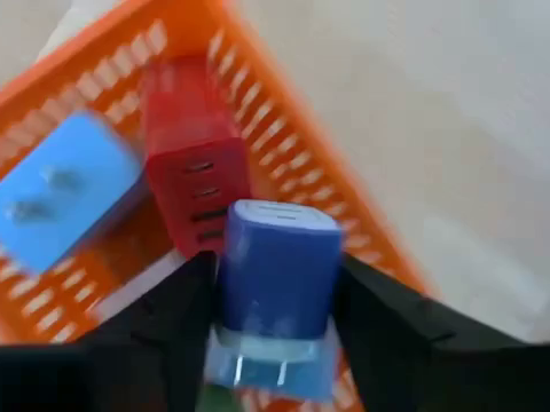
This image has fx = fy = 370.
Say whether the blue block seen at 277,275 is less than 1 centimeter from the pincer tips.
Nope.

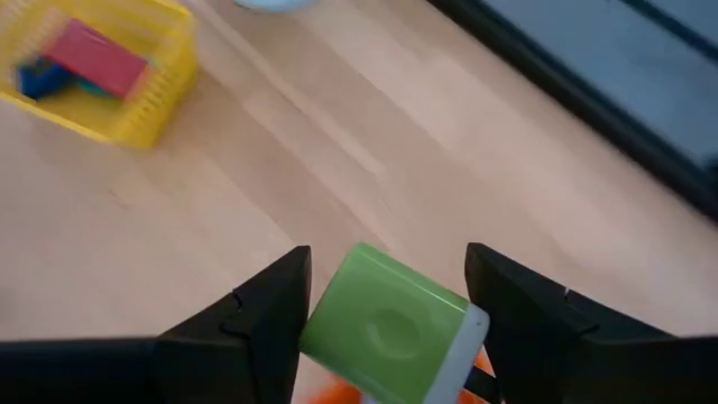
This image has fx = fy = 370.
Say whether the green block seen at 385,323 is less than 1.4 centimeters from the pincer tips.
Nope.

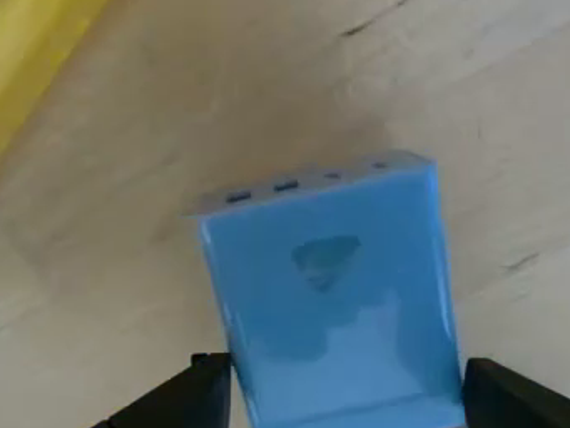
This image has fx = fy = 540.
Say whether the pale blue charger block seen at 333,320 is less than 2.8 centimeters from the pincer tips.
Yep.

